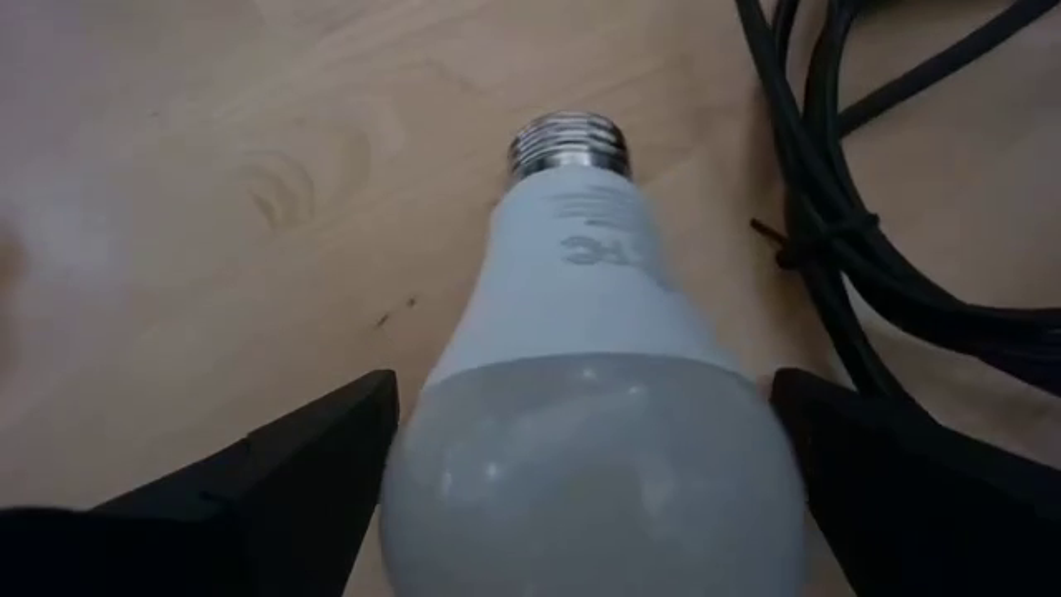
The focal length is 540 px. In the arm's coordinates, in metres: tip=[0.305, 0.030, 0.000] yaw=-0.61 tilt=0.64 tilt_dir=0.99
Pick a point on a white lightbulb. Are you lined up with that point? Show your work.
White lightbulb: pixel (579, 413)
Spot straight below the gripper: (584, 397)
Error right in the picture ≈ -0.004 m
Error up in the picture ≈ -0.009 m
Picture right, in the arm's axes = (cos(yaw), sin(yaw)) = (cos(-0.61), sin(-0.61)) = (0.820, -0.573)
Picture up, in the arm's axes = (-sin(yaw), cos(yaw)) = (0.573, 0.820)
Move = error right · picture right + error up · picture up = -0.004 · (0.820, -0.573) + (-0.009) · (0.573, 0.820) = (-0.008, -0.005) m
Goal = tip + move = (0.305, 0.030) + (-0.008, -0.005) = (0.297, 0.025) m
Distance to move = √((-0.008)² + (-0.005)²) = 0.009 m
Lined up (within 0.02 m)? 0.009 < 0.02, so yes
